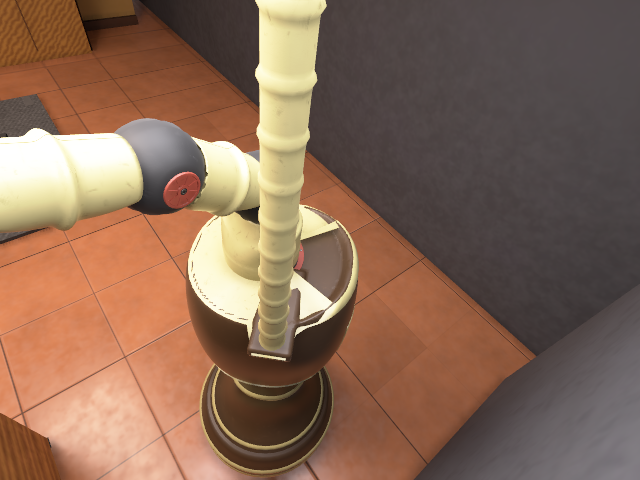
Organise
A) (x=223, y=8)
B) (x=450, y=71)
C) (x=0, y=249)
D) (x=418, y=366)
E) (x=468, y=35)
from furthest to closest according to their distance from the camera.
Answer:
1. (x=223, y=8)
2. (x=0, y=249)
3. (x=418, y=366)
4. (x=450, y=71)
5. (x=468, y=35)

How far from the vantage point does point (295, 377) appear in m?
0.861

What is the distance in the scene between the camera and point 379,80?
198.5 centimetres

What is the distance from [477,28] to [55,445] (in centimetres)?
232.5

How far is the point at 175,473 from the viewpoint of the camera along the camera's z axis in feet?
4.628

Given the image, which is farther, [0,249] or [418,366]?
[0,249]

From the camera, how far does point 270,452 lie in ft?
4.336

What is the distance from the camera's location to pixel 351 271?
2.543ft

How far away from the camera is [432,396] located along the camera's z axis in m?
1.727

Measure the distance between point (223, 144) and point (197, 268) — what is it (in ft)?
1.023

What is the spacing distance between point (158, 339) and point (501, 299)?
1.739m

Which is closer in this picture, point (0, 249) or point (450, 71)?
point (450, 71)

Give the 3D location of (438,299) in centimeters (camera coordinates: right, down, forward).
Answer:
(66.9, 33.6, 208.6)

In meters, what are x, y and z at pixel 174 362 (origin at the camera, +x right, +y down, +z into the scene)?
(-0.660, 0.556, 1.677)

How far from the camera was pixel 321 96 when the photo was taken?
2417mm

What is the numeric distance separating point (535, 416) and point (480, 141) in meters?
1.199

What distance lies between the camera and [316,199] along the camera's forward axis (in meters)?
2.485

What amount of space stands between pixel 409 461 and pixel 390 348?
0.493 m

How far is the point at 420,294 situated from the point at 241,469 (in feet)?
4.104

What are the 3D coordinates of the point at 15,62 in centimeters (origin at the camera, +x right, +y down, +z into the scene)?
(-251.5, -146.6, 305.3)

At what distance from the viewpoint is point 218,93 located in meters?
3.180

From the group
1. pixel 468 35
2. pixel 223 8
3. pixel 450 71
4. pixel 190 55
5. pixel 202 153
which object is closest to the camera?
pixel 202 153

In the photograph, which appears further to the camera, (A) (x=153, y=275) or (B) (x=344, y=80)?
(B) (x=344, y=80)
